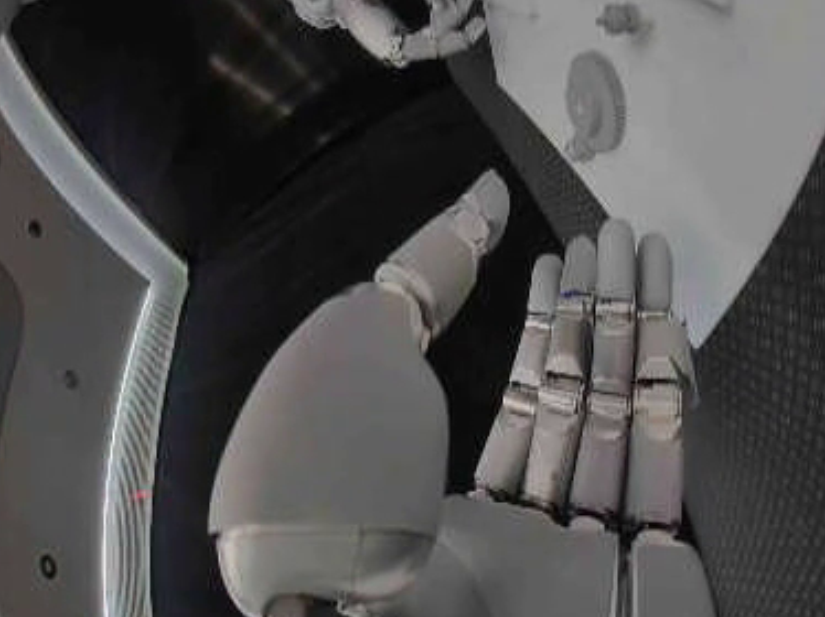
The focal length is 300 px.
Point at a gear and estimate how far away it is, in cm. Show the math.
Position in the image: (594, 93)
Endpoints: (595, 51), (595, 155)
Size in the image = 155 - 51 = 104 px
Actual size ~ 6.4 cm
Distance from the camera = focal length * actual size / size in the image = 300 * 6.4 / 104 = 18.5 cm
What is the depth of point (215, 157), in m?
1.10
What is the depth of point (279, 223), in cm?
130.5
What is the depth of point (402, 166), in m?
1.24
